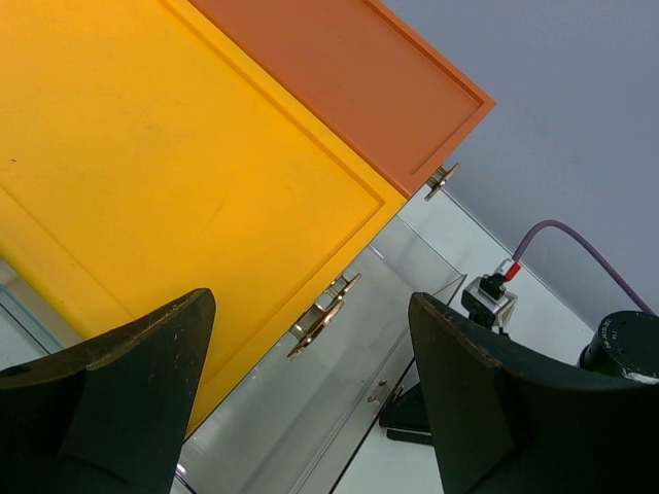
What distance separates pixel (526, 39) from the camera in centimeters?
50.8 cm
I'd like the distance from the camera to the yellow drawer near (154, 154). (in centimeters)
18.4 cm
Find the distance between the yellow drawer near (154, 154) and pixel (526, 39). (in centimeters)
51.9 cm
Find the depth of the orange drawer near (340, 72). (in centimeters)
27.0 cm
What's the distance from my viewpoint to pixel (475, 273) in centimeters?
56.7 cm
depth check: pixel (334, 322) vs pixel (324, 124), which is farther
pixel (334, 322)
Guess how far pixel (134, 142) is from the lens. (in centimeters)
18.3 cm
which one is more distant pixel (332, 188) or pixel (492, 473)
pixel (332, 188)
